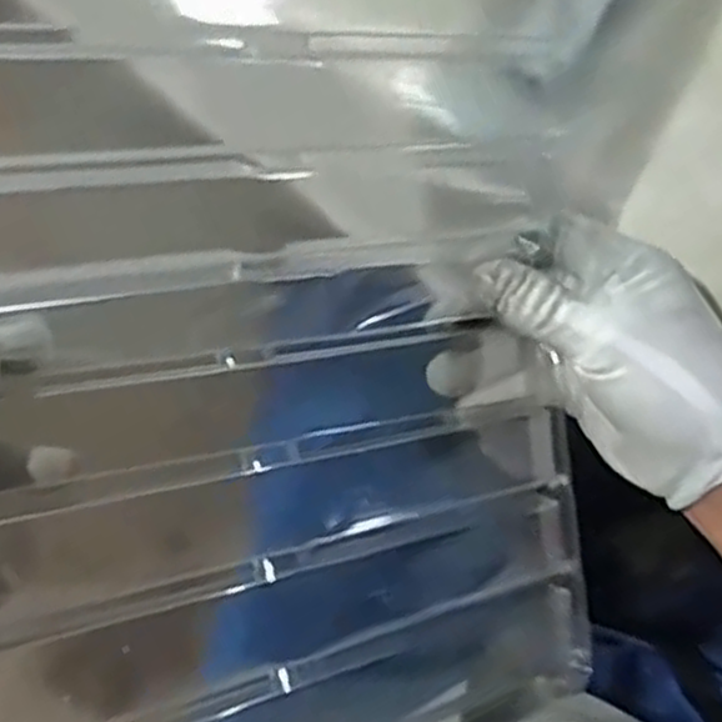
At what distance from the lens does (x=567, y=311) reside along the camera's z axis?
38.5cm

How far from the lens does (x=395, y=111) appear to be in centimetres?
50.3

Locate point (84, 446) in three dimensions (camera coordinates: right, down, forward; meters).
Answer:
(-0.175, 0.053, 0.569)

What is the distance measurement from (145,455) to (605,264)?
32.1 cm

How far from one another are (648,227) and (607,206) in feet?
0.070

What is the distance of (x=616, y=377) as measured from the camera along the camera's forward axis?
37.6 cm

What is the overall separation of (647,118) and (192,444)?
0.329 meters

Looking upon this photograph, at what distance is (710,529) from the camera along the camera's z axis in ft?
1.306

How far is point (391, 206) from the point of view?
508 mm

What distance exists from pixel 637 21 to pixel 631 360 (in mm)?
202

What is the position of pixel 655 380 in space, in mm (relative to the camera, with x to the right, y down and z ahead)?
(113, 6, 371)

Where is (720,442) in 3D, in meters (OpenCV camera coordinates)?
(0.136, 0.030, 0.368)

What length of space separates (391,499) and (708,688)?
210 millimetres

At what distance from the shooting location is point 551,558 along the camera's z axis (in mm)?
418

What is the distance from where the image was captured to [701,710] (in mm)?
525

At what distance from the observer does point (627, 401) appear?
37.8cm

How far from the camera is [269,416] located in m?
0.587
